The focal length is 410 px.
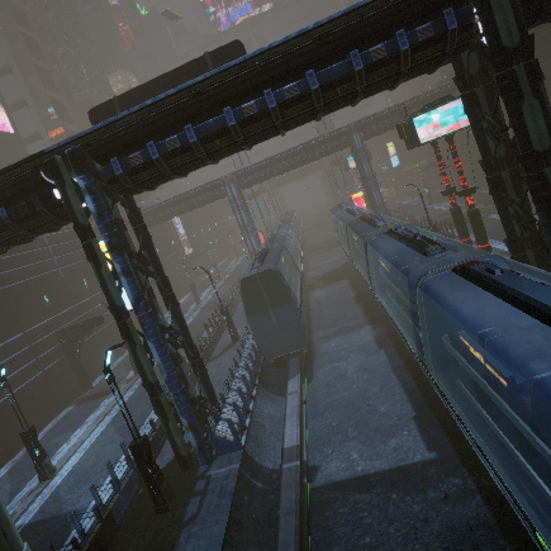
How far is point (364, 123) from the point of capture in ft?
131

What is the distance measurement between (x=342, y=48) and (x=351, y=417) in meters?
13.2

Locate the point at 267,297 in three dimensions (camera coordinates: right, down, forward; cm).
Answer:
(-48, 106, 2130)

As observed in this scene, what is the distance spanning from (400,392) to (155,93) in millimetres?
16622

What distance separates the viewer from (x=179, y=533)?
39.7 feet

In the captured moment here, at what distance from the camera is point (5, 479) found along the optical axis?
19.7 meters

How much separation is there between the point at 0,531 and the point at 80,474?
11549 millimetres

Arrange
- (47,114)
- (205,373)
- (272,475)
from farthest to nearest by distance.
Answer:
1. (47,114)
2. (205,373)
3. (272,475)

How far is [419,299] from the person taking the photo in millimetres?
11570

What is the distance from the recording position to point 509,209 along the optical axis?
14838 millimetres

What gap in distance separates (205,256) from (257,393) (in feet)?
171

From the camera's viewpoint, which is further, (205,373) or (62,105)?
(62,105)

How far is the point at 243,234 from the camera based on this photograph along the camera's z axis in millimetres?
43035

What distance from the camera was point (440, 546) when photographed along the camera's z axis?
1039 centimetres

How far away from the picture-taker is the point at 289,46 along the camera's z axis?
38.7ft

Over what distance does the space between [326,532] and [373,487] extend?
2.01m

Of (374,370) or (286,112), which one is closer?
(286,112)

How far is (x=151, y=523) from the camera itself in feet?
42.4

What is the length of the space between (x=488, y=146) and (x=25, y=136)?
251ft

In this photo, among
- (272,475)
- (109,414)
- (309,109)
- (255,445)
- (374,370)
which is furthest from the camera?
(109,414)

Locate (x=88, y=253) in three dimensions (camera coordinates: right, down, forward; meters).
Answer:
(-6.44, -0.77, 13.38)

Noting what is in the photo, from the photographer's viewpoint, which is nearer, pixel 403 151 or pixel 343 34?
pixel 343 34

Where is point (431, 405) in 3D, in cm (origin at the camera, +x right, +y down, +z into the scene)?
(566, 475, 1565)
